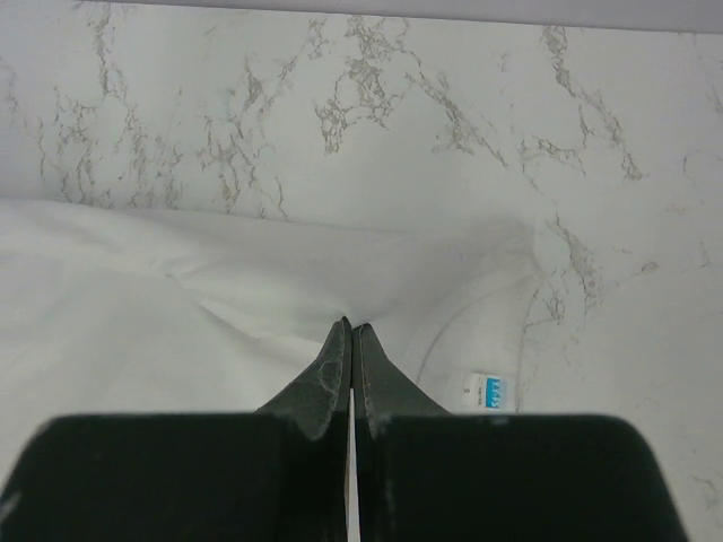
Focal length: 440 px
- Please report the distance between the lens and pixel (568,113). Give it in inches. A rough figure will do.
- roughly 14 in
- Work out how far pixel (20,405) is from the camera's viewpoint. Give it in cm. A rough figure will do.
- roughly 36 cm
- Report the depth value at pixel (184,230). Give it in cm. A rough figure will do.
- roughly 35 cm
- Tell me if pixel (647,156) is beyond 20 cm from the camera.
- yes
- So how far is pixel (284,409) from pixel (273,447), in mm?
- roughly 48 mm
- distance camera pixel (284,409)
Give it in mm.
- roughly 80 mm
